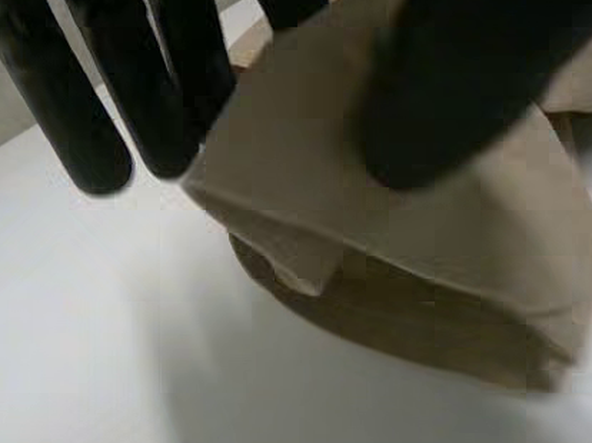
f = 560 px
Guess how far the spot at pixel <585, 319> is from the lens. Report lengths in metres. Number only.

0.152

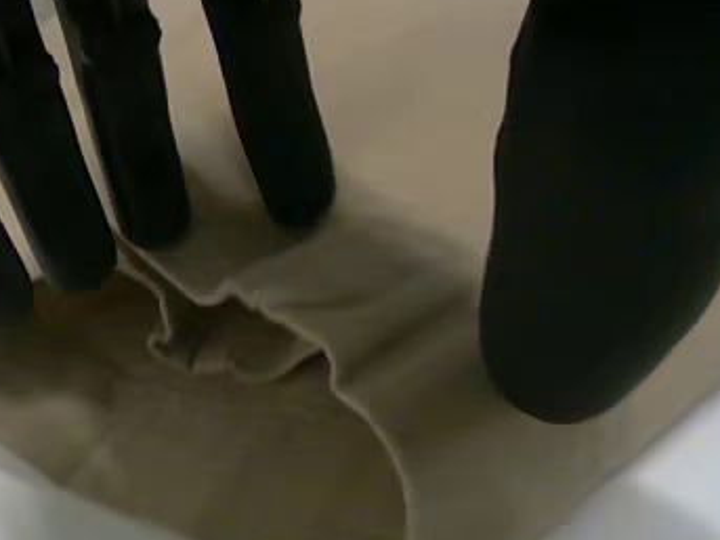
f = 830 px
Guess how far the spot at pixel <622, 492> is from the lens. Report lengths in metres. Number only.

0.136

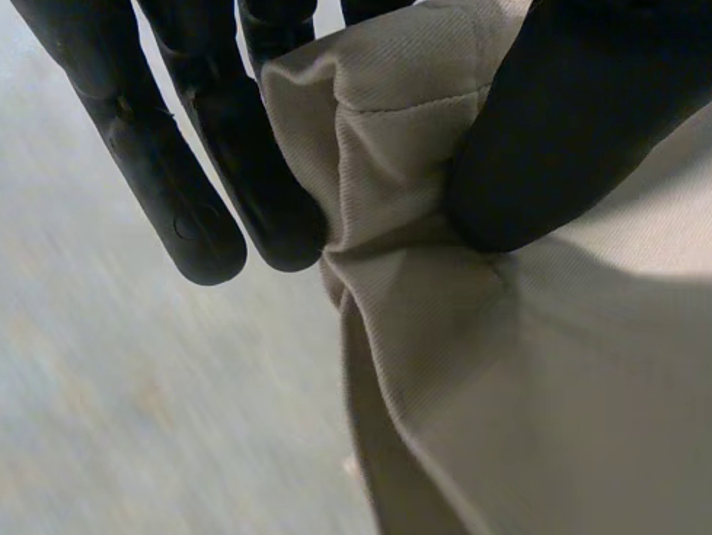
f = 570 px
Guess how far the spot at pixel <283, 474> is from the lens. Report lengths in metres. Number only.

0.560

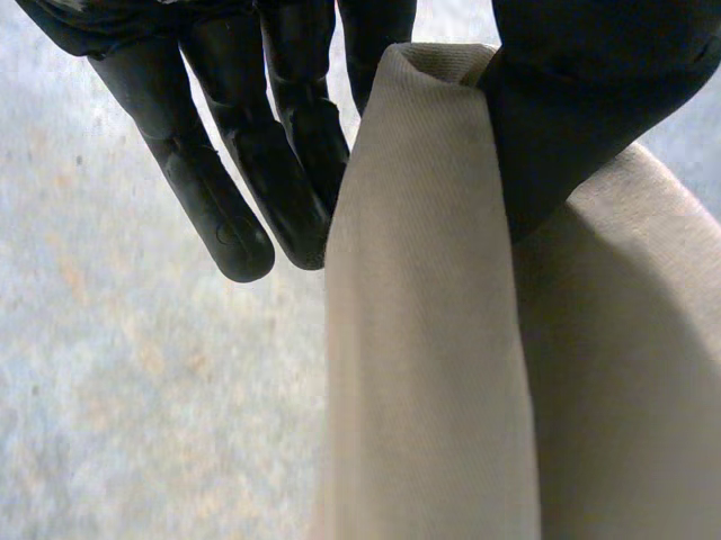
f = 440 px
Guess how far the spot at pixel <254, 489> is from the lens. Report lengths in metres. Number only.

0.616

